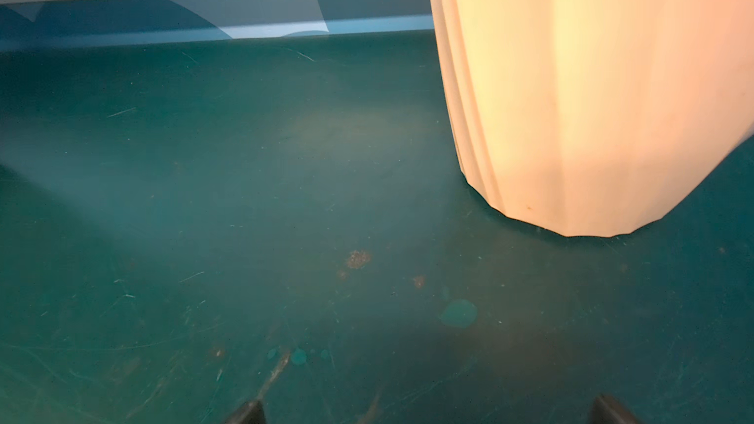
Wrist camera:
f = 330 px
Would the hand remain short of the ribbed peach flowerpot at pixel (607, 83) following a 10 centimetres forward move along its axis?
No

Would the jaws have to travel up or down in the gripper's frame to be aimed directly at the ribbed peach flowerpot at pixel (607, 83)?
Up

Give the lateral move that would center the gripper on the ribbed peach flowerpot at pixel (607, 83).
Right 6.9 centimetres

